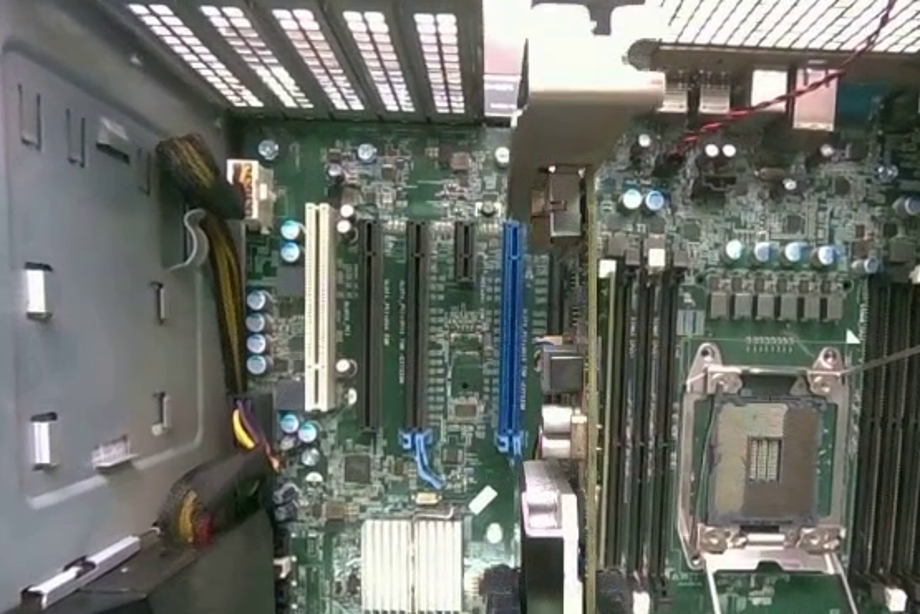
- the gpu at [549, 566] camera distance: 12.8 cm
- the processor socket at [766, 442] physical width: 7.9 cm
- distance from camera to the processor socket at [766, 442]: 29.5 cm
